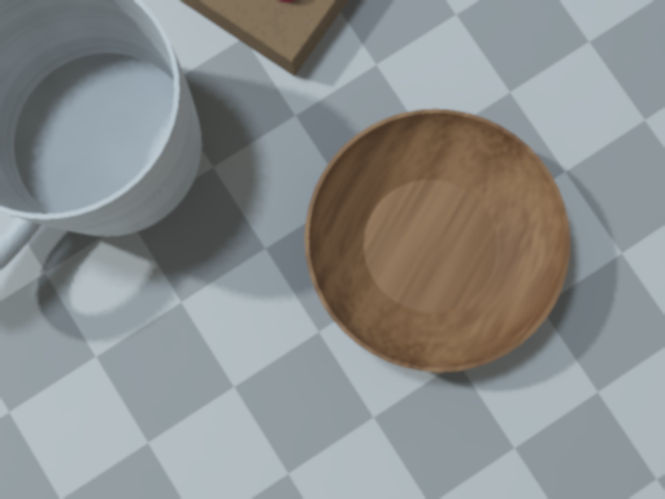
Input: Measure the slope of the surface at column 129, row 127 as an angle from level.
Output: 0°
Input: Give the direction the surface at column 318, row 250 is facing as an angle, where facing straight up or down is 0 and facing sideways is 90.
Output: 54°
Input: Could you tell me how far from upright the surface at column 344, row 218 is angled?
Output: 52°
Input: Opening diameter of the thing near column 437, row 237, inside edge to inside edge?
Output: 9.3 cm
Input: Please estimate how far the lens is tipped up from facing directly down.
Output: 7°
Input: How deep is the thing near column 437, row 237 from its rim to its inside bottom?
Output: 2.1 cm
